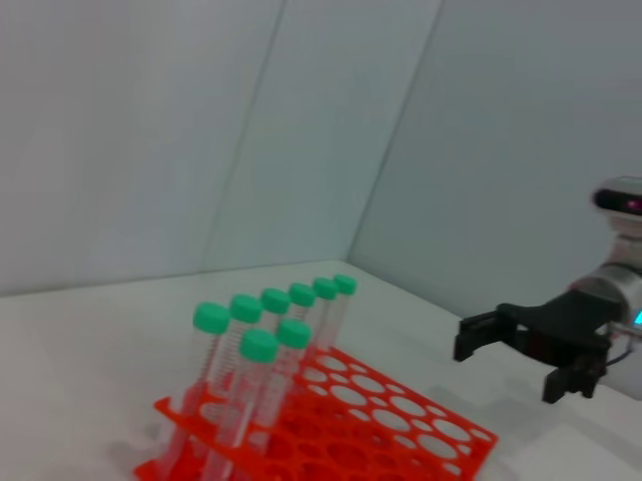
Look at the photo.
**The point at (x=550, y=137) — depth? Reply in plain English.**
The point at (x=550, y=137) sits 91.8 centimeters from the camera.

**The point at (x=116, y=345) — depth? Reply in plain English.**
The point at (x=116, y=345) sits 52.1 centimeters from the camera.

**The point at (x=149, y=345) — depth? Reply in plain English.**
The point at (x=149, y=345) sits 53.8 centimeters from the camera.

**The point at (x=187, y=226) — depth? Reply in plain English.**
The point at (x=187, y=226) sits 70.9 centimeters from the camera.

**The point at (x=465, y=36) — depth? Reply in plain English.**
The point at (x=465, y=36) sits 97.9 centimeters from the camera.

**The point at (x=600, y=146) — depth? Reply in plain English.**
The point at (x=600, y=146) sits 88.7 centimeters from the camera.

